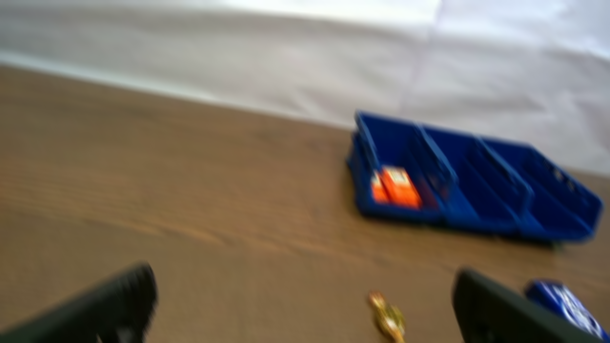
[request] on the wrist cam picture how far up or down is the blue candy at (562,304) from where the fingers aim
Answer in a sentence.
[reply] The blue candy at (562,304) is 17.1 centimetres down.
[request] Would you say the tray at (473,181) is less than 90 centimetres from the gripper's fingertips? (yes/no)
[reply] Yes.
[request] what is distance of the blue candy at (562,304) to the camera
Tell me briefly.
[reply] 29.5 centimetres.
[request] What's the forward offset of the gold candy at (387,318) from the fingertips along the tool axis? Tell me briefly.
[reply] Around 11.5 centimetres to go.
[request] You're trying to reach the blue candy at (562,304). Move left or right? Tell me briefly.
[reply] right
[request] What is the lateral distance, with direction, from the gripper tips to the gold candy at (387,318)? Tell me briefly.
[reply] About 6.9 centimetres right.
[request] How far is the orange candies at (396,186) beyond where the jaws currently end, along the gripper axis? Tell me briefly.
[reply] Looks like 29.1 centimetres.
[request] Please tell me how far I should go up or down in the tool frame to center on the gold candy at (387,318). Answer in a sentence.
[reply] You need 15.6 centimetres down.
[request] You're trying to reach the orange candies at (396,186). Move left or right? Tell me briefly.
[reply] Right, as far as I can tell.
